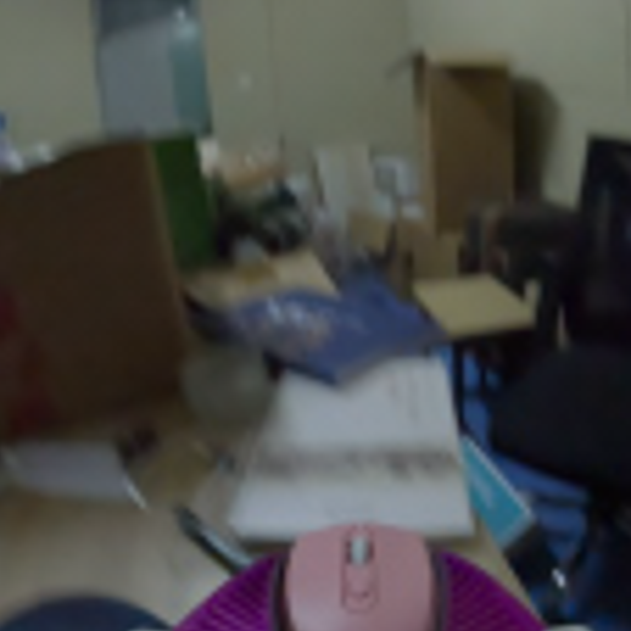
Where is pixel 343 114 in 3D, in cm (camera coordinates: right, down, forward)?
(18.8, -154.6, 351.8)

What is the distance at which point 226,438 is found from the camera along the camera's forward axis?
0.469 meters

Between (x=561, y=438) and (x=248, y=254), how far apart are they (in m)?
0.707

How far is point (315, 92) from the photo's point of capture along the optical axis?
3.446 m

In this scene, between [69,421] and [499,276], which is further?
[499,276]

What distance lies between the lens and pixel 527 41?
178.2 centimetres

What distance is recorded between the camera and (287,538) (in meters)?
0.323

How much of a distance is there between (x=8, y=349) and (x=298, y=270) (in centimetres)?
59.6

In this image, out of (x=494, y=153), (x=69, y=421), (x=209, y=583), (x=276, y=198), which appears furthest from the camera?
(x=494, y=153)

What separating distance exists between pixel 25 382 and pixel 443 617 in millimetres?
550

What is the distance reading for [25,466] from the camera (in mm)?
471

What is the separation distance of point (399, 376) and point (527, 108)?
77.33 inches

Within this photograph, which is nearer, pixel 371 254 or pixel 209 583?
pixel 209 583

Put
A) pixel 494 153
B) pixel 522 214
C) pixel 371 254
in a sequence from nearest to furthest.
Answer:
pixel 522 214, pixel 494 153, pixel 371 254

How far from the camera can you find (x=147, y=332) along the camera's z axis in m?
0.534

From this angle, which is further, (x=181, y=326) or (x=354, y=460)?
(x=181, y=326)

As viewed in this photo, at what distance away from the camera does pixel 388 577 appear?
117 mm

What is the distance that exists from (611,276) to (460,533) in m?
1.023

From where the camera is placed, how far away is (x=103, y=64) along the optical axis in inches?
125.83

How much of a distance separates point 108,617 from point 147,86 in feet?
12.506

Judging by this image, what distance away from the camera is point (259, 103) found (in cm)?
343.2

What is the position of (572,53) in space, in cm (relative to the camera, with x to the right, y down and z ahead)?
(95.4, -105.8, 149.5)

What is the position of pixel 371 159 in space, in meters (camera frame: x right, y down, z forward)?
(0.394, -1.167, 3.481)
